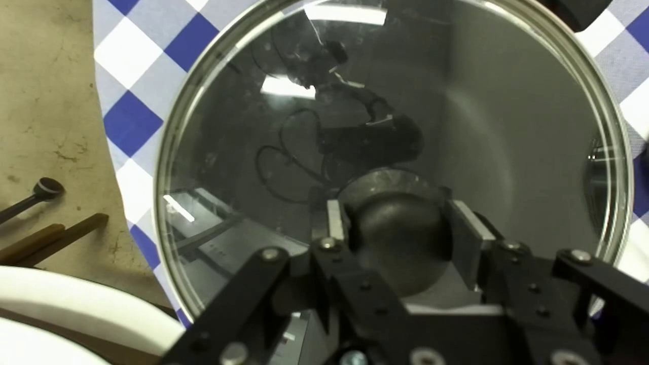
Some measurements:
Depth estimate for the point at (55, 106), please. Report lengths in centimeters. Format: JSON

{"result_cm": 110.9}

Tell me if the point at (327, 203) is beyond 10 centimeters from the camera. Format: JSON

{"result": true}

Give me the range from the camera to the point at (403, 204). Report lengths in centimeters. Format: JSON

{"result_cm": 15.5}

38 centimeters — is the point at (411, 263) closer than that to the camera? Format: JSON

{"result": true}

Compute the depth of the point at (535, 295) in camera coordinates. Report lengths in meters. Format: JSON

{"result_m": 0.095}

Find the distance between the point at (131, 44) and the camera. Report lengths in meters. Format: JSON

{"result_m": 0.304}

